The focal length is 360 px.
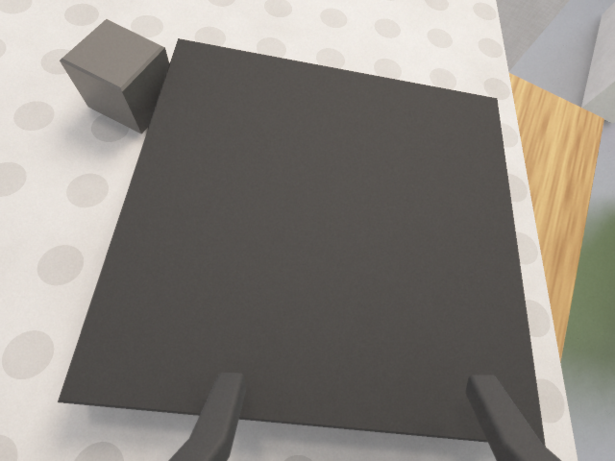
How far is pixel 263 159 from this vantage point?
0.167 metres

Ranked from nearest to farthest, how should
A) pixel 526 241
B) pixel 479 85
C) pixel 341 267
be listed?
pixel 341 267 → pixel 526 241 → pixel 479 85

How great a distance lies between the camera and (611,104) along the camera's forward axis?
1.244 meters

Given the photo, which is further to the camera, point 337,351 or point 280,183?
point 280,183

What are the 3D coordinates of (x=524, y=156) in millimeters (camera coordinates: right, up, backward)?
(135, 47, -222)

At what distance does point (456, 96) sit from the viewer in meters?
0.200

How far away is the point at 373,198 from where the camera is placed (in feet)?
0.550

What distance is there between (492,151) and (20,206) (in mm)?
236

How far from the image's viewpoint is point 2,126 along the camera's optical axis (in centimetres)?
18.1

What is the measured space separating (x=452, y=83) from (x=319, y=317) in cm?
18.7

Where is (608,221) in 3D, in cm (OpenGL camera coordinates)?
(95.9, 2.9, -113.3)

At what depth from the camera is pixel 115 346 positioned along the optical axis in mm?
130

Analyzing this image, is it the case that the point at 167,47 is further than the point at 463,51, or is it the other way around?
the point at 463,51

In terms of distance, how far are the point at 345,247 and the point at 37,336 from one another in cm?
13.4

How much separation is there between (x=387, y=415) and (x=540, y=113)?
0.220m

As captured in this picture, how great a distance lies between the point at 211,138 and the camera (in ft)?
0.549

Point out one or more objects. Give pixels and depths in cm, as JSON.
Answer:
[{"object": "cube", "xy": [118, 73], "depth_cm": 16.3}, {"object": "box", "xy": [311, 254], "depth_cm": 15.3}]

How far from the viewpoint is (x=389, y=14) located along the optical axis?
25.3cm
